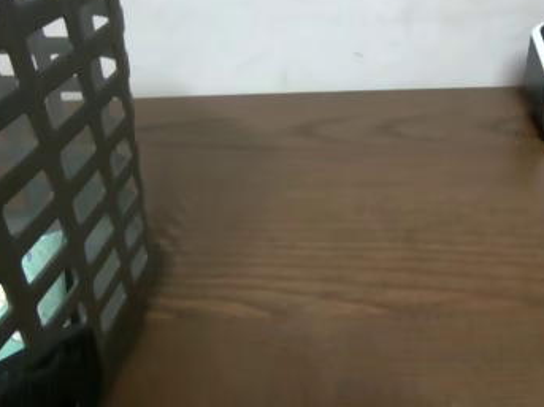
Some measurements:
<question>Report the point-to-point distance between the point at column 341, row 382 and the point at column 65, row 3.
a. 31.7 centimetres
b. 22.4 centimetres</question>
<answer>b</answer>
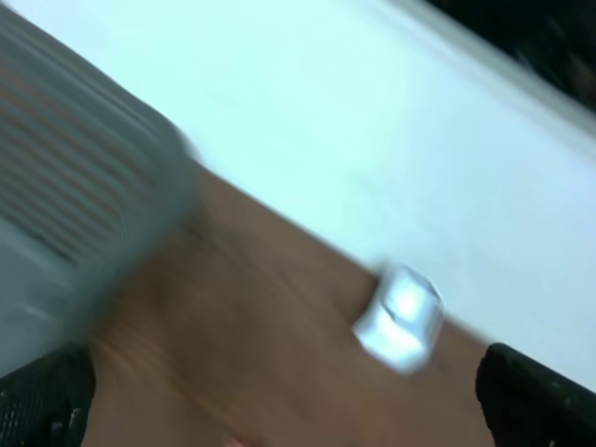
<question>Report the point-to-point distance between the point at column 45, row 419 and the point at column 128, row 241.
a. 18.0 centimetres
b. 8.4 centimetres</question>
<answer>a</answer>
